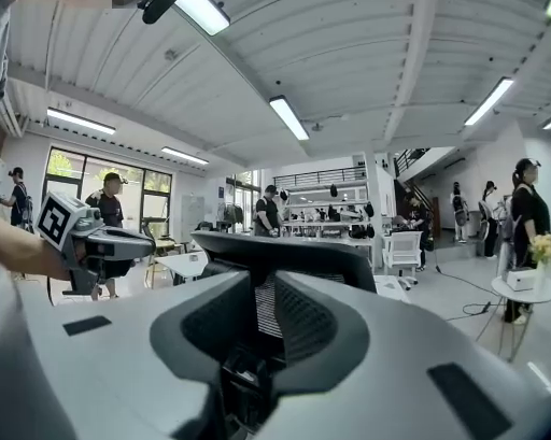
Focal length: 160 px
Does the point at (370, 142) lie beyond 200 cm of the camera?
Yes
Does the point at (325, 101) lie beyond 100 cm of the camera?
Yes
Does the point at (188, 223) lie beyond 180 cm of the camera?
Yes
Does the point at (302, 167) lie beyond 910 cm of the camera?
No
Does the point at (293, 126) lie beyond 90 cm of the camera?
Yes
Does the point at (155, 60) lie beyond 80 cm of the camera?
Yes
